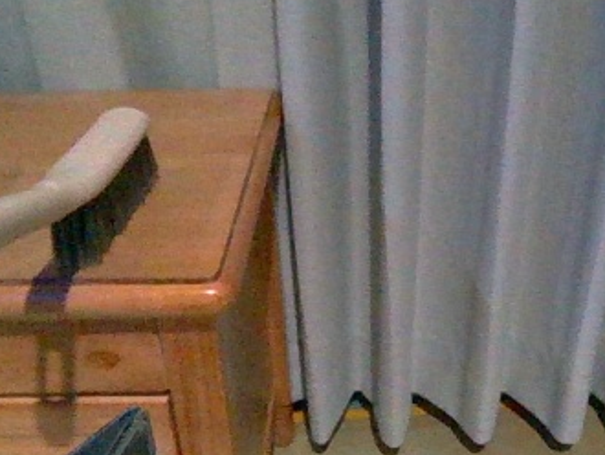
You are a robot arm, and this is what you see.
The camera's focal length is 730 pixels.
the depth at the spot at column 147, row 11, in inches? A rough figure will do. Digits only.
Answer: 31
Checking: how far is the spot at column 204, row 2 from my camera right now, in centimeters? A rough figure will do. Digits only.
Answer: 79
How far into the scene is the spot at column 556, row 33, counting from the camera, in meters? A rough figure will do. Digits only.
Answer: 0.75
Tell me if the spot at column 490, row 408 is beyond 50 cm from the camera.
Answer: Yes.
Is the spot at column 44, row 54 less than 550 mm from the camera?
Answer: No.
